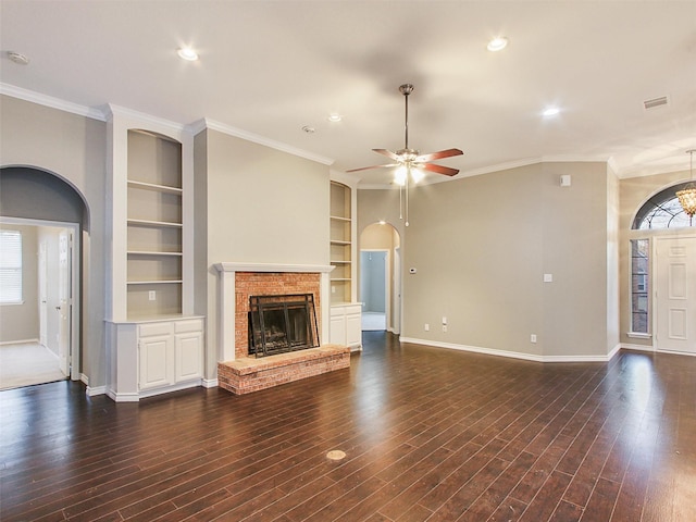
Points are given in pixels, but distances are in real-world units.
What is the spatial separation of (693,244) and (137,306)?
8749 mm

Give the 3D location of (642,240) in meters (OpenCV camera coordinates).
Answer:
(5.44, -0.37, 6.91)

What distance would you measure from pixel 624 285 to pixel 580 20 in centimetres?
598

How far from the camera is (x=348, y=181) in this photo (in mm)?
7188

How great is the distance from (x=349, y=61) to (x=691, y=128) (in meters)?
4.62

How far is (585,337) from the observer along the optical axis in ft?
19.7

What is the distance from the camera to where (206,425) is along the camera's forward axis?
3.49 meters

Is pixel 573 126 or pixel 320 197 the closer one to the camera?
pixel 573 126

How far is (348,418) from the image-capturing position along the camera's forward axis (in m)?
3.65

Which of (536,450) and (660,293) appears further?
(660,293)

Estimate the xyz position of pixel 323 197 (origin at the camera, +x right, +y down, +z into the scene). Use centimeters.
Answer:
(-40, -104, 610)

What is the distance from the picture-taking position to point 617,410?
3896 mm

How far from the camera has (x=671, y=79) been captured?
355cm

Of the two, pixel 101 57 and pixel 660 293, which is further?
pixel 660 293

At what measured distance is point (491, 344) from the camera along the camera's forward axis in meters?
6.56

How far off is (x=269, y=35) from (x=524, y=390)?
462 cm

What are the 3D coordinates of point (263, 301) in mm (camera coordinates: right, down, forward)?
(-1153, 558, 5109)

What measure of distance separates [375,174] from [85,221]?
4550mm

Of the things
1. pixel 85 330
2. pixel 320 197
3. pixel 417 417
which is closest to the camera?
pixel 417 417

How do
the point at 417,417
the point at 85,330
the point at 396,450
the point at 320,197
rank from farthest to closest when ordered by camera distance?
1. the point at 320,197
2. the point at 85,330
3. the point at 417,417
4. the point at 396,450

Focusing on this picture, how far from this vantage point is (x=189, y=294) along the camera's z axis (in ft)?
15.8

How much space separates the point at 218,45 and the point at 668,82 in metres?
4.18

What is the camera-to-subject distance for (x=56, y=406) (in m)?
3.92
